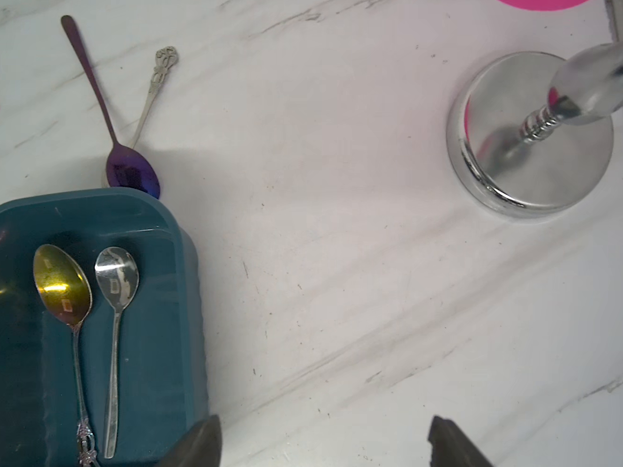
Give the horizontal offset in the image from the fingertips to the silver spoon seen at (115, 265). Answer: About 18.0 cm to the left.
What direction, left or right, puts the gripper in line with the dark shiny spoon seen at (128, 169)? Answer: My answer: left.
How much does the wrist need to advance for the fingertips to be even with the dark shiny spoon seen at (128, 169)? Answer: 22.4 cm or so.
Would moving the gripper 26 cm in its pointing direction leave it still before the silver spoon seen at (115, 265)? Write 1 for yes and 0 for no. Answer: 0
